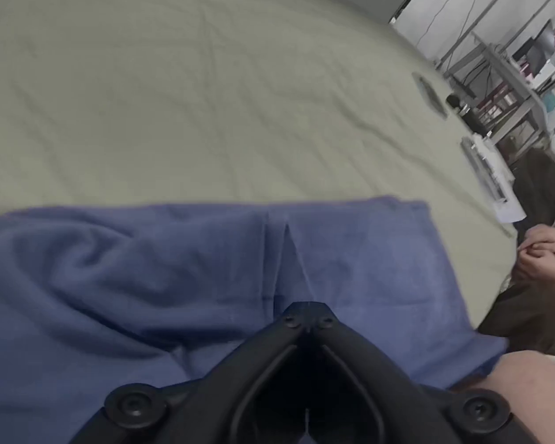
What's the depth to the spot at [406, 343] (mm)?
Depth: 165 mm.

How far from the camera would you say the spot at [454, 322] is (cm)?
Close to 19.2 cm.

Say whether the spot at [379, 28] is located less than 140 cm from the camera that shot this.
yes

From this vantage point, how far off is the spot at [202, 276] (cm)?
About 13.2 cm from the camera.

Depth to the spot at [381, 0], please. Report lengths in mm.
The spot at [381, 0] sits about 1109 mm away.

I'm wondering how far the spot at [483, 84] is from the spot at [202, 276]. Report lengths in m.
Best guess: 2.592 m.

